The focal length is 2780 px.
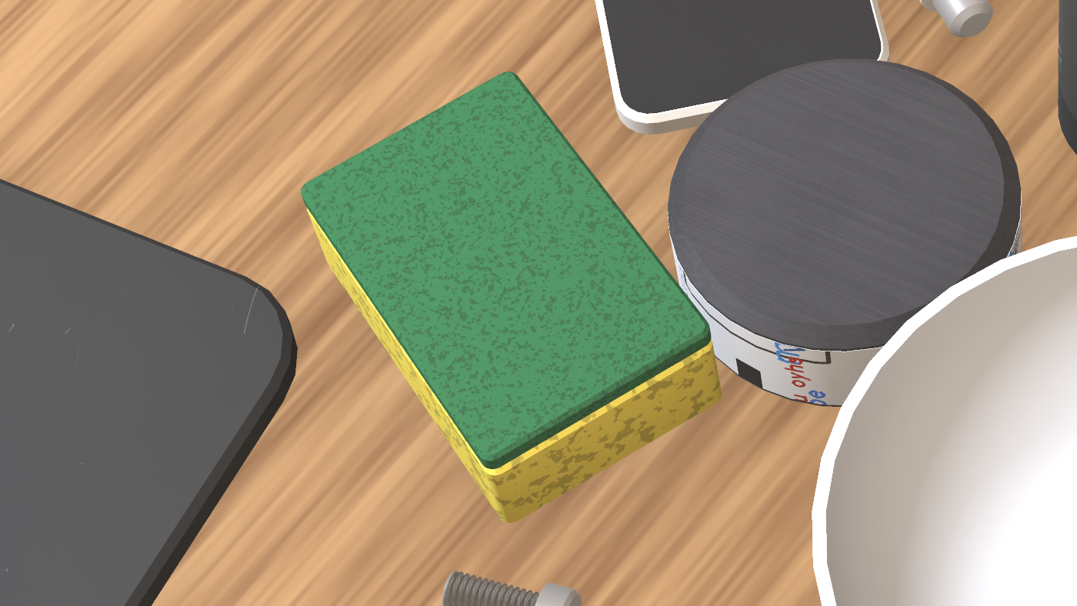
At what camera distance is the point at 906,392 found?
631 millimetres

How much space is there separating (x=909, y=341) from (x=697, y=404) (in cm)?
7.1

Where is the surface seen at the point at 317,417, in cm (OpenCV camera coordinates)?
(-5.5, 2.9, 69.7)

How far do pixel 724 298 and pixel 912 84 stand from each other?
2.94 inches

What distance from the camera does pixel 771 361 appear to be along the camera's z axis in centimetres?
66.3

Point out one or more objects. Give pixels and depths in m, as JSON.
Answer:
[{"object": "sponge", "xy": [513, 295], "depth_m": 0.668}]

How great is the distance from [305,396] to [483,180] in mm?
72

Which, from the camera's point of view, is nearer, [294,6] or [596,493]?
[596,493]

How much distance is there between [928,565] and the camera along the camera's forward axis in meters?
0.635

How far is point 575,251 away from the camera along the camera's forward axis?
67.2cm

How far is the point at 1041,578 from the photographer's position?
0.640 meters

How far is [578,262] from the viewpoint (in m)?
0.670

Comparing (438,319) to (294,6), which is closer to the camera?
(438,319)

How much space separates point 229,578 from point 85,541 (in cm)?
3.6

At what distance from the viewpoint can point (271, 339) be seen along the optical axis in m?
0.700

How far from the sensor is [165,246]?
722 mm

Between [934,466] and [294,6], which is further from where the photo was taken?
[294,6]

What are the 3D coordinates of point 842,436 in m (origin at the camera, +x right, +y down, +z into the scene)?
(0.067, 0.029, 0.611)
